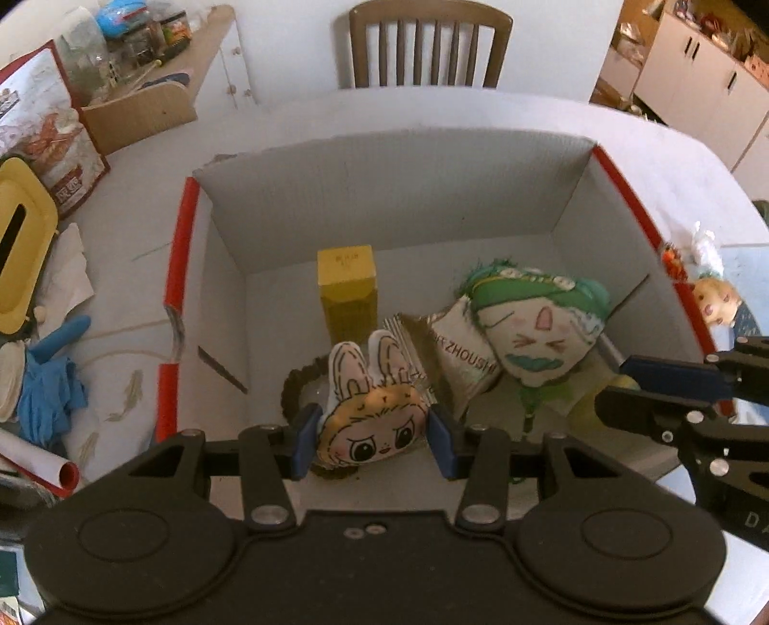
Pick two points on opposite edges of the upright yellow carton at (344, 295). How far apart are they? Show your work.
Actual size ≈ 2.8 cm
Edge pixels: (320, 297), (377, 293)
Apparent size = √((377 − 320)² + (297 − 293)²) = 57 px
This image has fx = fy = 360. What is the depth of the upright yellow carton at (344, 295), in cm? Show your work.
Depth = focal length × actual size / apparent size = 360 × 2.8 / 57 = 17.7 cm
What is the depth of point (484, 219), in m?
0.252
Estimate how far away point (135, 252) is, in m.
0.273
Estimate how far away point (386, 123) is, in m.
0.345
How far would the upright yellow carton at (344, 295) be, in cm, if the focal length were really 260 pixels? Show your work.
Depth = focal length × actual size / apparent size = 260 × 2.8 / 57 = 12.8 cm
